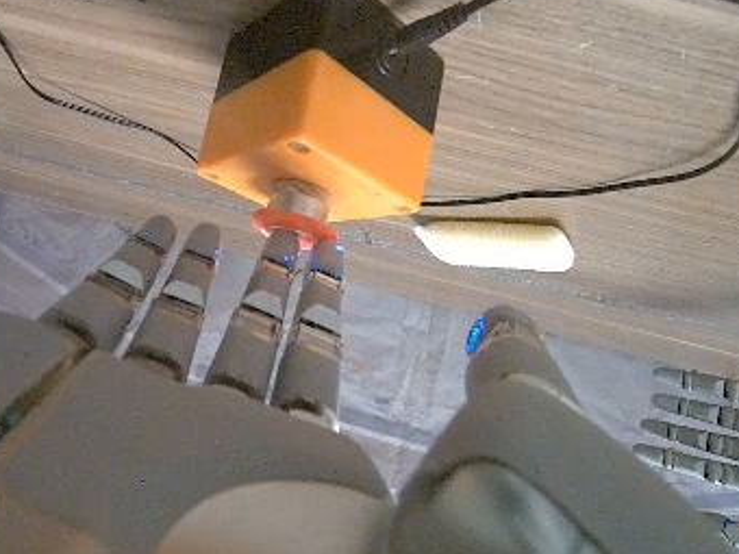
Prompt: The point at (633, 140) further away than the point at (653, 366)? Write 1 for yes and 0 for no.
Response: 0

Prompt: The point at (170, 105) to the point at (564, 148), how far? Use millimeters.
Response: 230 mm.

Prompt: Where along the depth axis is the point at (564, 148), counting from the camera? Use millimeters.
Response: 282 mm.

Prompt: I'm trying to tell which is farther from the camera, the point at (403, 442) or the point at (553, 11).
Response: The point at (403, 442).

